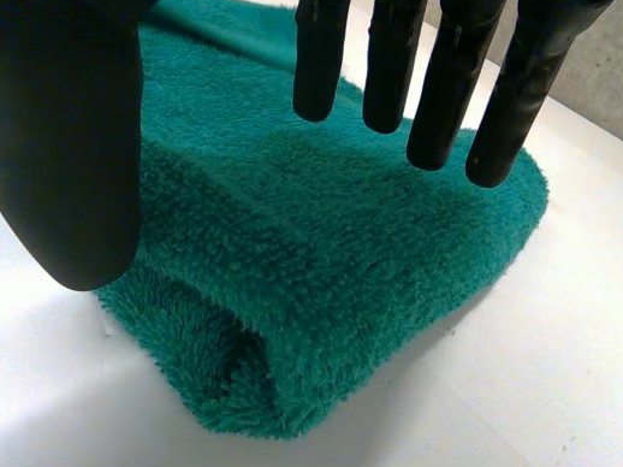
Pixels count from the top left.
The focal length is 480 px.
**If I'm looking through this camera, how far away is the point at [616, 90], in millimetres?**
553

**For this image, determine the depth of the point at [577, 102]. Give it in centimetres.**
58.1

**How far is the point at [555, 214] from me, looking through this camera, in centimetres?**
30.5

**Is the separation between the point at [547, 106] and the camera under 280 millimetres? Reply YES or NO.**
NO

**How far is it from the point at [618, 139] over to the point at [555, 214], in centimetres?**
32.8

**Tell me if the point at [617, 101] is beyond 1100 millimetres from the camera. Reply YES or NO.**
NO

